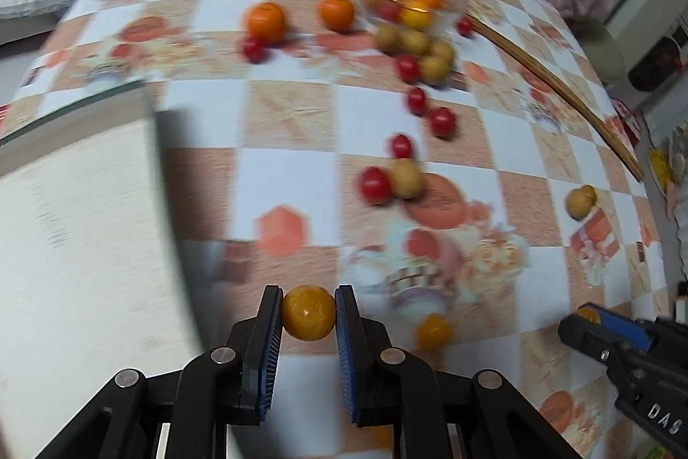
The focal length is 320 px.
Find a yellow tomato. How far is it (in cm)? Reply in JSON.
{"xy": [307, 320], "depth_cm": 10.8}
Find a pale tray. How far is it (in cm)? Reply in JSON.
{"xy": [64, 253], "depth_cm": 15.9}
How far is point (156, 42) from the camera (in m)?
0.234
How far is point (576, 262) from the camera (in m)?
0.202
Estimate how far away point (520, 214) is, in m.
0.211
